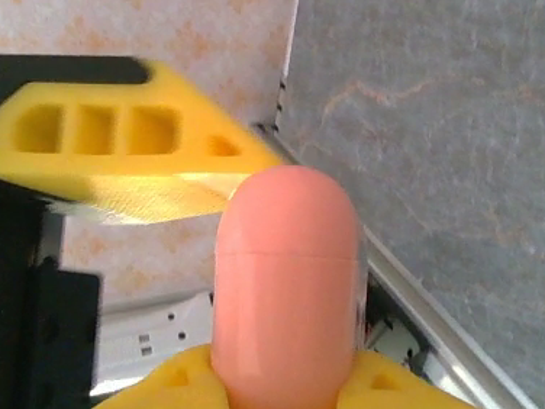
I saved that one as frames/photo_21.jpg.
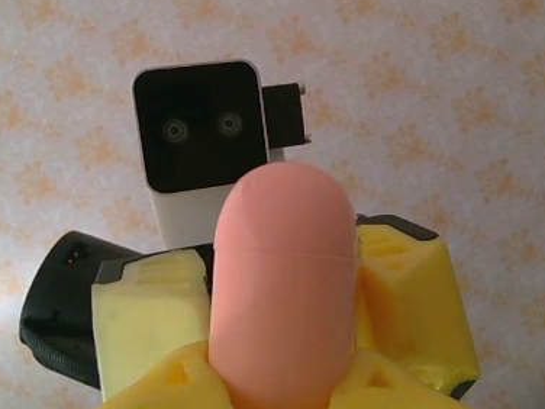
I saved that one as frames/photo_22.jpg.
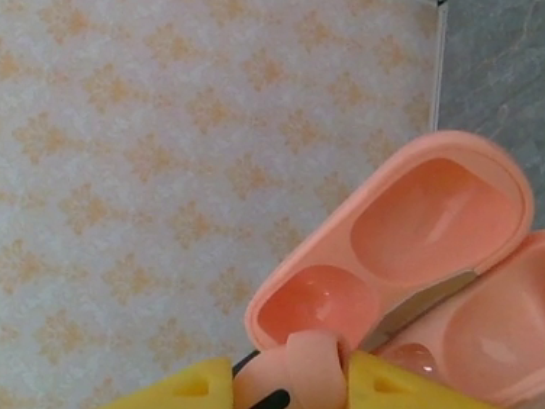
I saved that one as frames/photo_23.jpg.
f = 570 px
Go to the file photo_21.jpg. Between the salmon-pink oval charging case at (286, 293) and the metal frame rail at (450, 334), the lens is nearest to the salmon-pink oval charging case.
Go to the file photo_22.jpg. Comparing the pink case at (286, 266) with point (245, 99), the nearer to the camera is the pink case at (286, 266).
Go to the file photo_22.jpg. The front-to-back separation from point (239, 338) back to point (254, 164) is 112 millimeters.
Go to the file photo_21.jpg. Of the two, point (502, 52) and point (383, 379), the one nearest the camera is point (383, 379).
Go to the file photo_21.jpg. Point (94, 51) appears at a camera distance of 648 millimeters.
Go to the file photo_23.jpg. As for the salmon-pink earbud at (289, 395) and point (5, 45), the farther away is point (5, 45).
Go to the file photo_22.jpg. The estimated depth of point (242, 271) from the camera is 82 millimeters.
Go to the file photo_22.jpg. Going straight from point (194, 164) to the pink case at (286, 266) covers 116 millimeters.
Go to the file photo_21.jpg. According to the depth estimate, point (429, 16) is 425 millimeters from the camera.
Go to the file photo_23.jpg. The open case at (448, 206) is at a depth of 86 millimeters.
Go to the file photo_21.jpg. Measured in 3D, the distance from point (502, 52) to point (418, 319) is 234 millimeters.
